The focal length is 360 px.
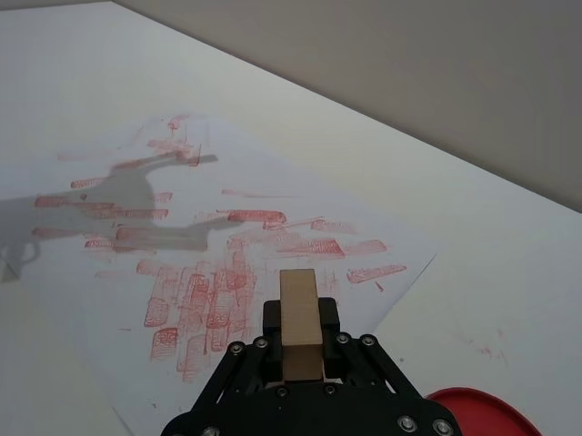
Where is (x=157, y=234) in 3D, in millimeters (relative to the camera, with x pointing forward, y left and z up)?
(247, 93, -12)

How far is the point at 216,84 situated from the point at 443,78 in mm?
256

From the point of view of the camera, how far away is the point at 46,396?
0.17 metres

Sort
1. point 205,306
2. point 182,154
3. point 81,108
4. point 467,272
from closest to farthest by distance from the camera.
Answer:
1. point 205,306
2. point 467,272
3. point 182,154
4. point 81,108

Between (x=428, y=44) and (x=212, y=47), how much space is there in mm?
330

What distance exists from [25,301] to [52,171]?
13.2cm

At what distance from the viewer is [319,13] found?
0.40m

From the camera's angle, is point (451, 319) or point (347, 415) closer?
point (347, 415)

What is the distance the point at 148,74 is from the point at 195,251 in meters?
0.31

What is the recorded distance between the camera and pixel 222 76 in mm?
453

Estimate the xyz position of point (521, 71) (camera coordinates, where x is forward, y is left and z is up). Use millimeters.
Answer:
(300, -194, 125)

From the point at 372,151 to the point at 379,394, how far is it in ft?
0.89

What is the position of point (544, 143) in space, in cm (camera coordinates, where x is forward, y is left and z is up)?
(30.9, -22.0, 6.6)

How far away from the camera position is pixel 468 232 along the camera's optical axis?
0.886ft

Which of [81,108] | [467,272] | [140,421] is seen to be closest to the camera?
[140,421]

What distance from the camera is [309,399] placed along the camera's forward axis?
10.5 cm

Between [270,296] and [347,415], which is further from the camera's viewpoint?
[270,296]

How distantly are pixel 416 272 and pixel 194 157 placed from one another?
208mm

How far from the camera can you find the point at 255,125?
366mm

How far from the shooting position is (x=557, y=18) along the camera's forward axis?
10.71 inches

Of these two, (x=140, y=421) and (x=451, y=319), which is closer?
(x=140, y=421)

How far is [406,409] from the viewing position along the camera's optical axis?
0.10 meters

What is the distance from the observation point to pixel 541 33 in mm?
282
